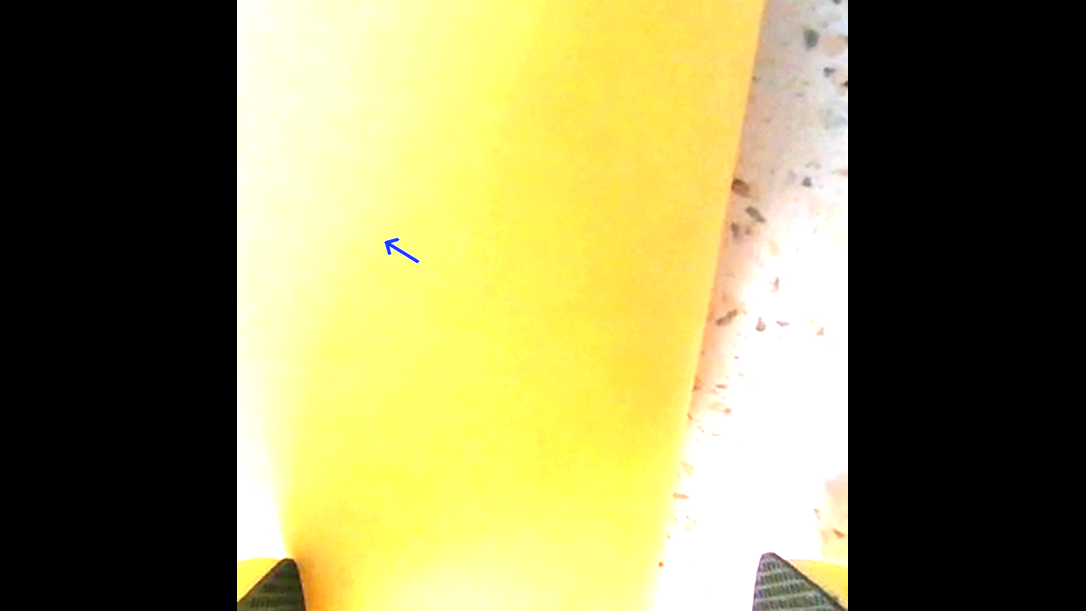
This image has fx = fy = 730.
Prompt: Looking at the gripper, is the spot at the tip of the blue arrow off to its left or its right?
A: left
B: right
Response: A

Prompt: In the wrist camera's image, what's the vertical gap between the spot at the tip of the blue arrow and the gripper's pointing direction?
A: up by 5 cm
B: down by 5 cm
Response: A

